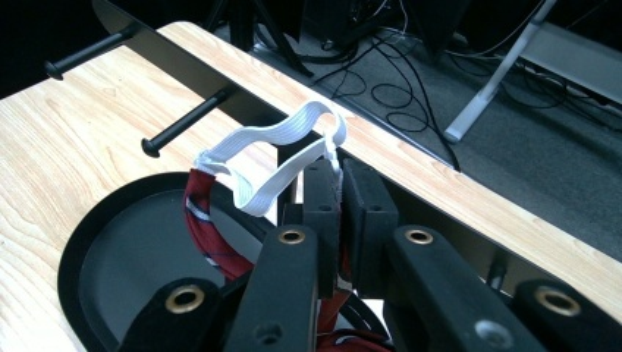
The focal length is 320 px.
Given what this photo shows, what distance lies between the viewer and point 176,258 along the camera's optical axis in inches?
11.20

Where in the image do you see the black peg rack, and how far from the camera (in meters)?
(184, 69), 0.152 meters

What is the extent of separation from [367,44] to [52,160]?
1627 millimetres

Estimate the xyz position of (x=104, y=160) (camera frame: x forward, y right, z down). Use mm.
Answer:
(342, -222, -16)

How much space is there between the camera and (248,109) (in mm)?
142

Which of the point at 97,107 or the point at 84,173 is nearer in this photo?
the point at 84,173

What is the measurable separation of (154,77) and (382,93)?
1.206 metres

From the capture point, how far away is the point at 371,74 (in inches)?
61.05

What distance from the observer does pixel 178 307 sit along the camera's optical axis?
5.5cm

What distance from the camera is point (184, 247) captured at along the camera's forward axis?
29.1cm

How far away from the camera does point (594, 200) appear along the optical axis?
122.5cm

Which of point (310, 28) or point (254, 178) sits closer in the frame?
point (254, 178)

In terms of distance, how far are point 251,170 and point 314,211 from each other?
28.3 centimetres

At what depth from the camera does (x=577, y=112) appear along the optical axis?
5.073 feet

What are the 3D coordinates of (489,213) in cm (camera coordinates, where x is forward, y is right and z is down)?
(34.7, 19.5, 4.1)

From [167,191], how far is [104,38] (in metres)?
0.190

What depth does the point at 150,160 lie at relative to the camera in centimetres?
34.8
